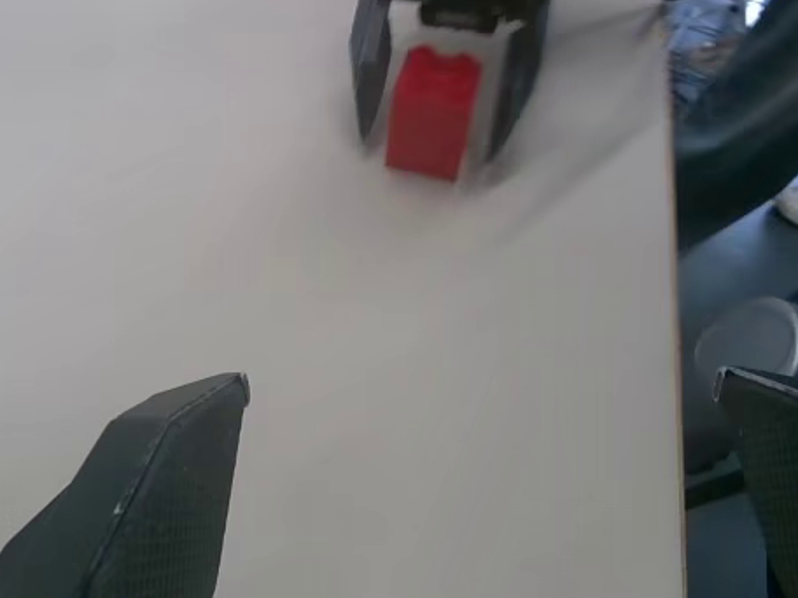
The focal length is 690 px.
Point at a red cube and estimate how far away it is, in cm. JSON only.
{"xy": [436, 86], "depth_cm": 27.3}
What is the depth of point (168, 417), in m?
0.077
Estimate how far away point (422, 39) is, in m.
0.346
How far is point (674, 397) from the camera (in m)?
0.250
